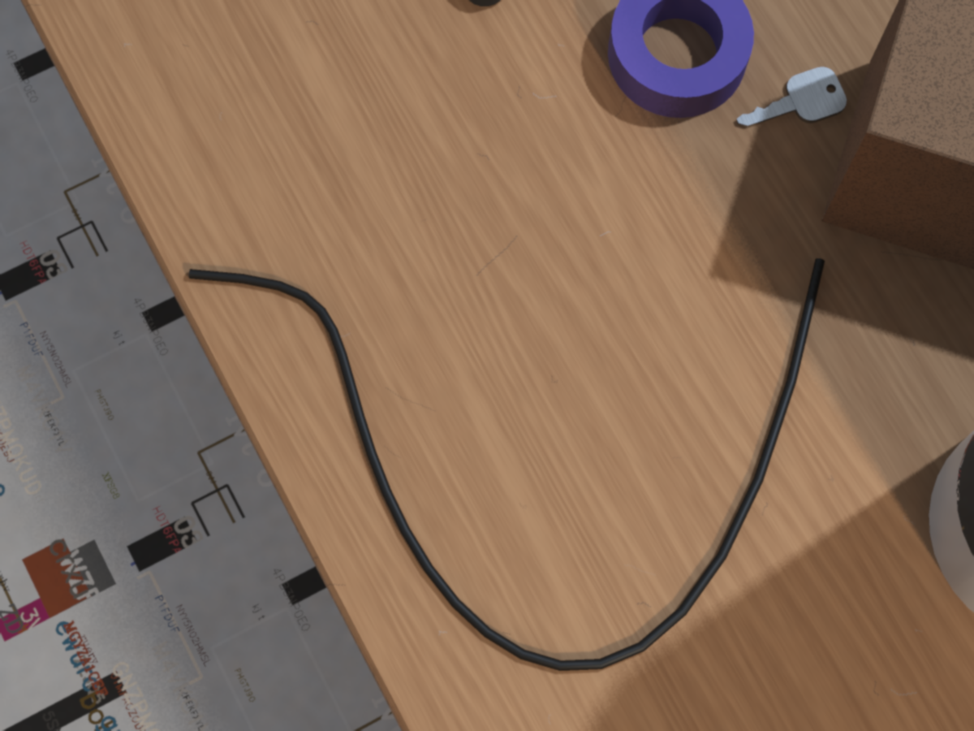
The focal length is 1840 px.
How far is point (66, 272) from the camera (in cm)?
137.3
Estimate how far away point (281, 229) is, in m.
0.720
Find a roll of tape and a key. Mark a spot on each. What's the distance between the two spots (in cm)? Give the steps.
Roll of tape: pixel (673, 83), depth ≈ 72.0 cm
Key: pixel (803, 99), depth ≈ 73.6 cm
Gap across the image ≈ 5.4 cm
Depth gap = 73.6 − 72.0 = 1.6 cm
Total distance = √(gap across the image² + depth gap²) = √(5.4² + 1.6²) = 5.6 cm
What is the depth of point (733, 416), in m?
0.700
